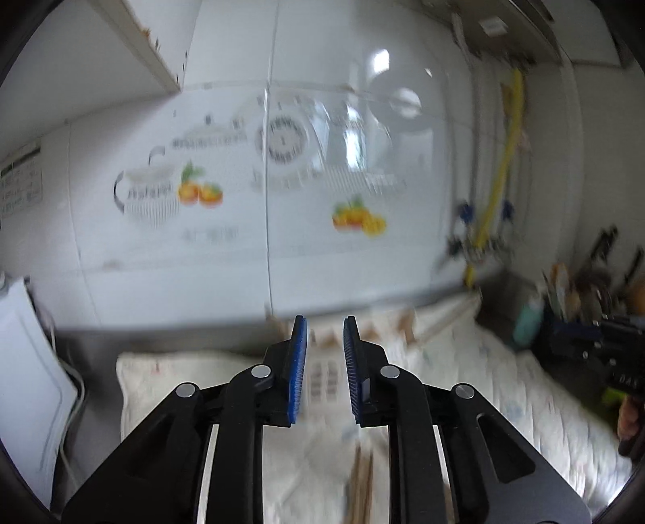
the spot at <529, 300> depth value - 456 millimetres
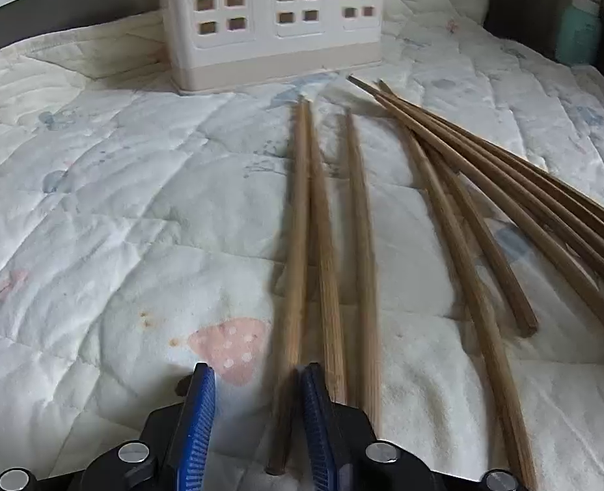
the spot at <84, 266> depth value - 158 millimetres
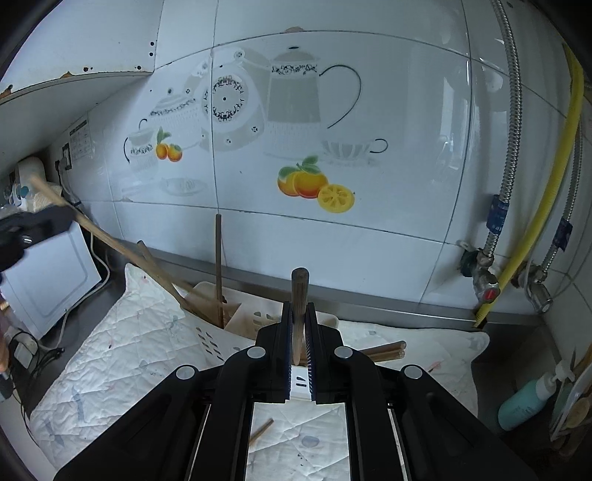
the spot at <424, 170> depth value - 224 millimetres
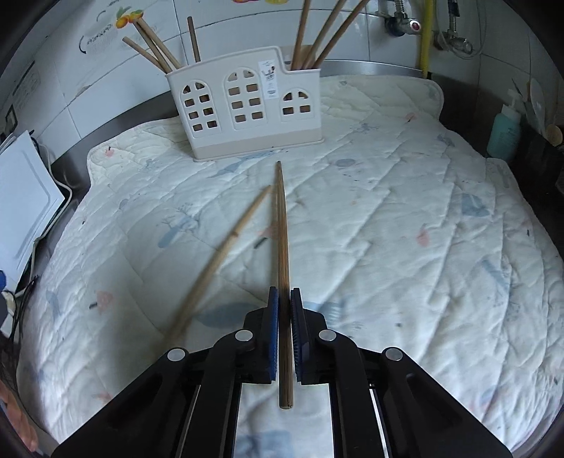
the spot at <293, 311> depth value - 98 millimetres
